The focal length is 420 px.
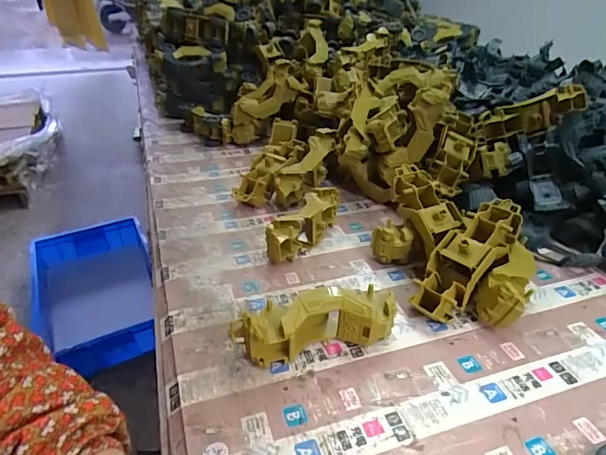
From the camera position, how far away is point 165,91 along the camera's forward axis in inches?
44.82

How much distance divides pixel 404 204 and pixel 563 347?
0.250 metres

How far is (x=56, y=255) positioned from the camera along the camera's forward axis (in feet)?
5.604

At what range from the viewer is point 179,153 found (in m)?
0.936

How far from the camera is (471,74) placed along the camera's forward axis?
2.592ft

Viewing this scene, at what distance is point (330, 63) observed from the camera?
3.242 ft

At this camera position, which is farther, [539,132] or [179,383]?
[539,132]

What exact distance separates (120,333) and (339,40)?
3.569 ft

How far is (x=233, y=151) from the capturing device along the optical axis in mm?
937

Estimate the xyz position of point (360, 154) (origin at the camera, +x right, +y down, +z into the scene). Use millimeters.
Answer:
(95, -121, 689)

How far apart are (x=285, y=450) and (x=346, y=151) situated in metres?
0.461

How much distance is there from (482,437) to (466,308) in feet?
0.546

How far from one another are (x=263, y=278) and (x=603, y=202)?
0.478 metres

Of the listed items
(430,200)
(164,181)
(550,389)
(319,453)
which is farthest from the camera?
(164,181)

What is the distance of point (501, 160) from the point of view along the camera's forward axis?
67.8 centimetres

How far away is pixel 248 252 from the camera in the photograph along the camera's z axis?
0.604m

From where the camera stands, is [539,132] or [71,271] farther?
[71,271]

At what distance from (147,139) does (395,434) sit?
857 millimetres

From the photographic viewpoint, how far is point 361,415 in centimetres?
38.3

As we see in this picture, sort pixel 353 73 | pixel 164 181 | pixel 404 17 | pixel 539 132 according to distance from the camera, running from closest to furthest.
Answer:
pixel 539 132, pixel 164 181, pixel 353 73, pixel 404 17

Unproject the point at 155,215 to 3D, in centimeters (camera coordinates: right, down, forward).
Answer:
(-24.5, -2.0, 69.0)

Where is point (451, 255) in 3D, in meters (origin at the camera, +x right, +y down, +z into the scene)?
(0.176, 0.034, 0.493)

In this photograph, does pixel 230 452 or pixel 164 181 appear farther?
pixel 164 181
